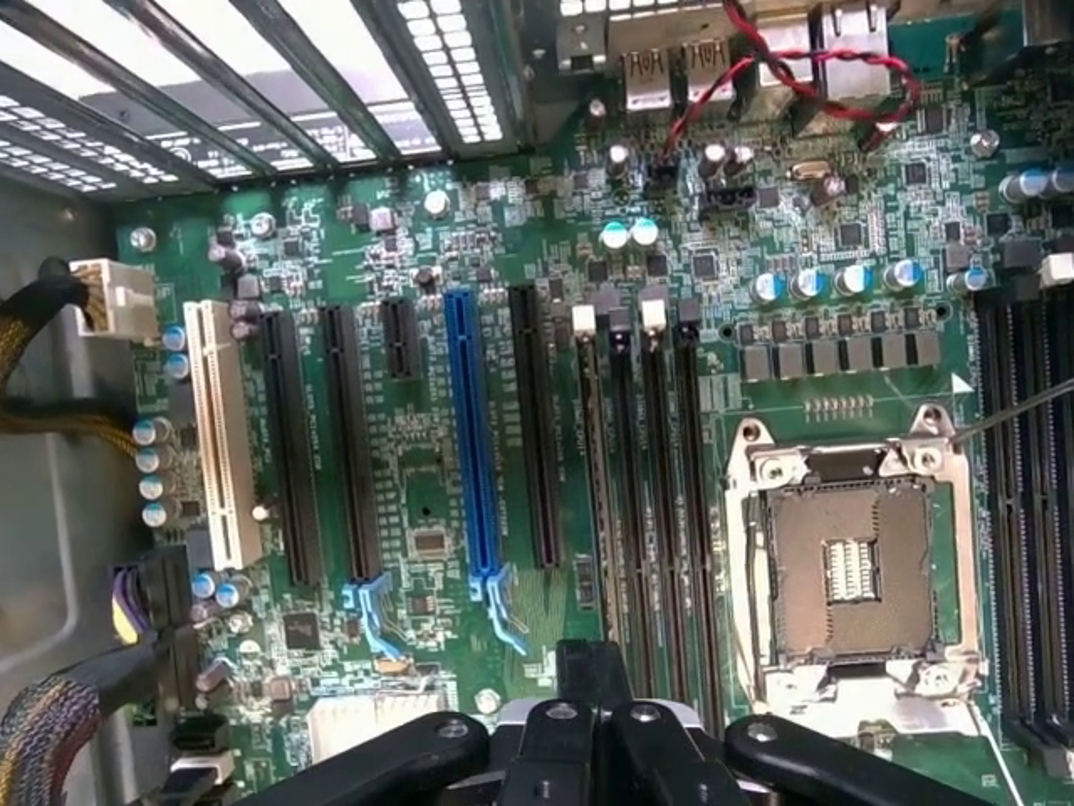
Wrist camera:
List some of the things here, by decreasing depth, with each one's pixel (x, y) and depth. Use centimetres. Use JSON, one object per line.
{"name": "green computer motherboard", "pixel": [500, 412], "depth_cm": 21.6}
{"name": "silver cylindrical capacitor", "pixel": [153, 430], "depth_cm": 21.5}
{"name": "black expansion slot", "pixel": [291, 447], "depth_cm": 21.5}
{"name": "black memory slot", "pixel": [641, 632], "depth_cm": 21.4}
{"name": "silver cylindrical capacitor", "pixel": [227, 259], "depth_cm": 21.0}
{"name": "black memory slot", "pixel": [341, 346], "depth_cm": 21.0}
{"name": "black memory slot", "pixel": [591, 398], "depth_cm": 20.9}
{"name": "black expansion slot", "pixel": [534, 387], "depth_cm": 20.9}
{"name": "black memory slot", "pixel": [653, 358], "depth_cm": 20.8}
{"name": "white expansion slot", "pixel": [220, 405], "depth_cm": 20.7}
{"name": "black memory slot", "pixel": [687, 350], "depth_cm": 20.7}
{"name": "white power connector", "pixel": [128, 291], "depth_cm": 20.4}
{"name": "silver cylindrical capacitor", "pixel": [767, 287], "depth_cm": 20.0}
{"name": "silver cylindrical capacitor", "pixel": [806, 284], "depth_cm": 19.9}
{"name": "silver cylindrical capacitor", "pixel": [855, 279], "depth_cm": 19.8}
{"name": "silver cylindrical capacitor", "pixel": [618, 158], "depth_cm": 19.7}
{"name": "silver cylindrical capacitor", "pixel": [905, 274], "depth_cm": 19.7}
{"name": "silver cylindrical capacitor", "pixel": [714, 157], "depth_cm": 19.6}
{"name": "silver cylindrical capacitor", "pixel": [826, 190], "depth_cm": 19.5}
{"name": "silver cylindrical capacitor", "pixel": [1022, 187], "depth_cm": 19.4}

